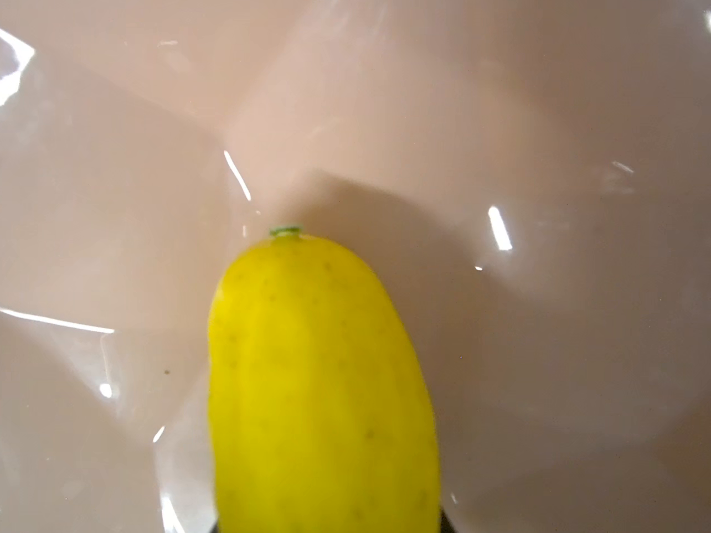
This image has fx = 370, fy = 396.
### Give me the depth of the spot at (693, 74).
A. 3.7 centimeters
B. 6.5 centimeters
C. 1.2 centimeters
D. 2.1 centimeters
B

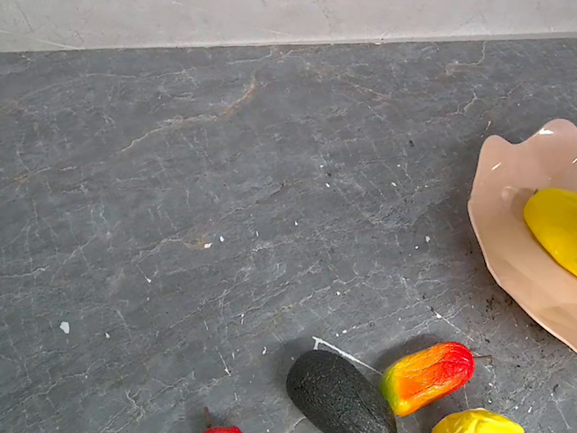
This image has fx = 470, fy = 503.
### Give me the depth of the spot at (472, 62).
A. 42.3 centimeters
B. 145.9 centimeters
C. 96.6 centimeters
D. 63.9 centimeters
D

